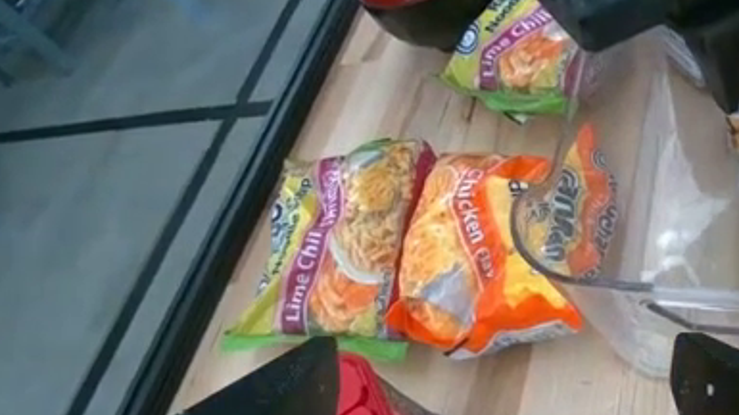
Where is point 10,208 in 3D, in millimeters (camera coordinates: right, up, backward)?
(-1508, -13, -2875)

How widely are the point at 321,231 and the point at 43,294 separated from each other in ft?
7.530

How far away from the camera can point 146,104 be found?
9.162ft

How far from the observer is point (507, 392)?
28.6cm

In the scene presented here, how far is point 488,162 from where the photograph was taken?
330 mm

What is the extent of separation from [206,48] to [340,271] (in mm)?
2658

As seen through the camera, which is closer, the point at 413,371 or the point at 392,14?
the point at 413,371

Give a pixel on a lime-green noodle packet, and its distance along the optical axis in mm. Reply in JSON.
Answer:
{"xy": [329, 248], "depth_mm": 346}

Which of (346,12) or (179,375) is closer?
(179,375)

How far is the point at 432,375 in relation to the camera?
1.027 ft

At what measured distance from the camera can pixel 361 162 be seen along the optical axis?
377mm

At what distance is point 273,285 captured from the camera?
0.360m

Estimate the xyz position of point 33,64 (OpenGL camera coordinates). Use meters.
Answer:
(-1.799, 0.765, -3.712)

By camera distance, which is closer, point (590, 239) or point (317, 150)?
point (590, 239)

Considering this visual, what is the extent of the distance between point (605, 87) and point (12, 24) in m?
3.549

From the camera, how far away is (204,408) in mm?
77

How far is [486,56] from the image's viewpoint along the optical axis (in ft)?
1.234

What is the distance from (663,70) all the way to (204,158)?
209.5 cm
